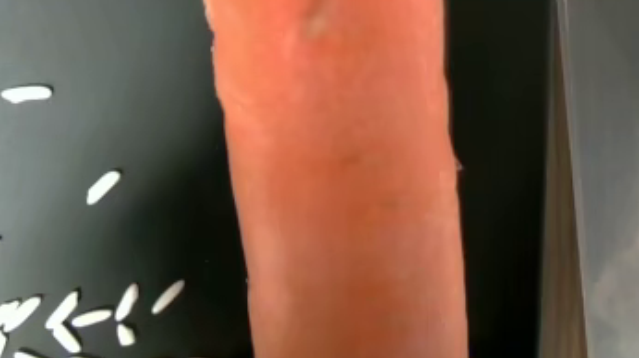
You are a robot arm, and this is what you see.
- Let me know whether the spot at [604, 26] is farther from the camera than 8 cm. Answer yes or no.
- Yes.
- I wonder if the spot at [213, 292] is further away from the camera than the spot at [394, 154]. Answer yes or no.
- Yes.
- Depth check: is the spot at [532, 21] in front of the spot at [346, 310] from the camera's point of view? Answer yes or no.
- No.
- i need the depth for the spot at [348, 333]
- About 6.8 cm.
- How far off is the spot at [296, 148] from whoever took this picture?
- About 6.5 cm.
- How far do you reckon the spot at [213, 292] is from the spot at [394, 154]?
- About 5.3 cm.
